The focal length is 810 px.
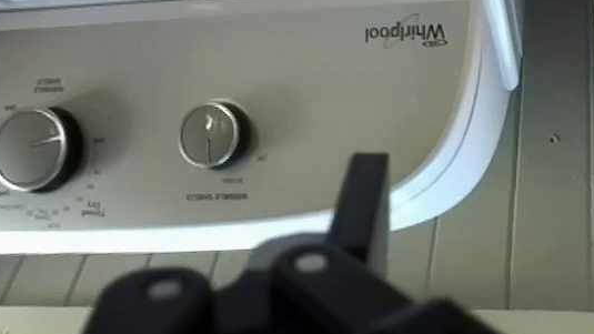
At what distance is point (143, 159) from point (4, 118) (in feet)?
0.440

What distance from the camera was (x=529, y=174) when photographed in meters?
0.886

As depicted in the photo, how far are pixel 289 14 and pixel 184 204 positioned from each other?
167 mm

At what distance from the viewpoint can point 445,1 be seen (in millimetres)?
599

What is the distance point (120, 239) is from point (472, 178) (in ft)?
0.919

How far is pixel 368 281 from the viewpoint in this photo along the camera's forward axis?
113mm

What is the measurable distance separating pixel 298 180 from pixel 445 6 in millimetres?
172

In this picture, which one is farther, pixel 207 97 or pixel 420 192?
pixel 207 97

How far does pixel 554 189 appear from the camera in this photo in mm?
866

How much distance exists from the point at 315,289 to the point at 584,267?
753mm

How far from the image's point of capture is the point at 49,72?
2.353ft

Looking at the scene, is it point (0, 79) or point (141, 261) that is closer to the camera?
point (0, 79)

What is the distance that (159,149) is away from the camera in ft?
2.190

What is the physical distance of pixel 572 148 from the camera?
0.886 m

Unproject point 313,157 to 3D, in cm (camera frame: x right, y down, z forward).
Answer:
(1.4, -0.8, 62.0)

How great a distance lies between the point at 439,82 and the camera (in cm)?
59.0

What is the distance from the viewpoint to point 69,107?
704 mm

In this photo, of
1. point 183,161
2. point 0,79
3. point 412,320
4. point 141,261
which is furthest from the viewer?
point 141,261

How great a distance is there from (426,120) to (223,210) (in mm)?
170

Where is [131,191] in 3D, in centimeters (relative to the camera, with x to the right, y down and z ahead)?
(-12.4, 1.8, 67.2)

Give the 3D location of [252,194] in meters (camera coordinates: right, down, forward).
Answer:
(-0.031, 0.020, 0.636)

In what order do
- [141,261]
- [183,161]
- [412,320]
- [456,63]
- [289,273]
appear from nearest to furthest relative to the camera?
[412,320] → [289,273] → [456,63] → [183,161] → [141,261]

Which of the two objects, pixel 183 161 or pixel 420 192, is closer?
pixel 420 192
